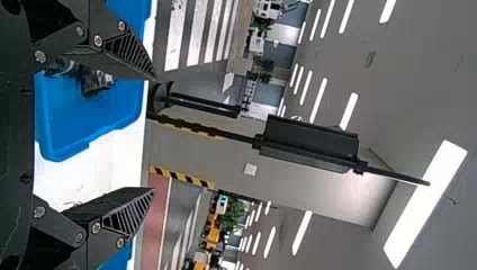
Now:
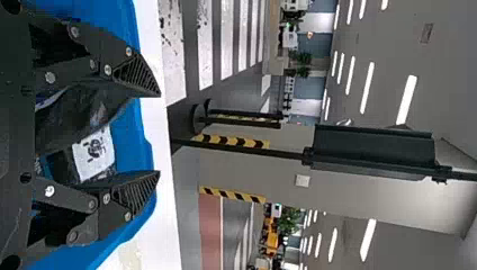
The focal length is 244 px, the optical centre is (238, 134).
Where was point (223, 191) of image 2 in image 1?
[173, 173]
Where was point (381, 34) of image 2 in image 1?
[336, 54]
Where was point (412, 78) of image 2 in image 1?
[354, 95]
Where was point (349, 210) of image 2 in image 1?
[287, 200]
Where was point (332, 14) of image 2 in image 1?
[298, 29]
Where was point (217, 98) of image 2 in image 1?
[180, 84]
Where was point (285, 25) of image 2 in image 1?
[254, 29]
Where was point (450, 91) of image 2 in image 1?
[380, 110]
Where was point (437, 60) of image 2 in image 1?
[374, 83]
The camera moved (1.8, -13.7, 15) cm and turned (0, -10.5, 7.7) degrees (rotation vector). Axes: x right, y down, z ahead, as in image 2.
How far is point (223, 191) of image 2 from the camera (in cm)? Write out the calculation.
Same point in image 1: (173, 173)
Lens distortion: small
Corrected for the turn = (173, 173) rotated by (0, 10.5, -7.7) degrees = (225, 177)
Disparity in y = 177 - 191 = -14 px
Pixels from centre = 177 - 134 = 43 px
Depth = (focal length * move down - pixels from centre * move ahead) / disparity = (244 * (-13.7) - 43 * 15) / (-14) = (-3342.8 - 645) / (-14) = -3987.8 / (-14) = 284.8 cm
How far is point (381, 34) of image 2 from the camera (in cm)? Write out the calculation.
Same point in image 1: (336, 54)
Lens distortion: small
Corrected for the turn = (336, 54) rotated by (0, 10.5, -7.7) degrees = (379, 30)
Disparity in y = 30 - 34 = -4 px, too small to triangulate
Depth by eye ~ 547.6 cm
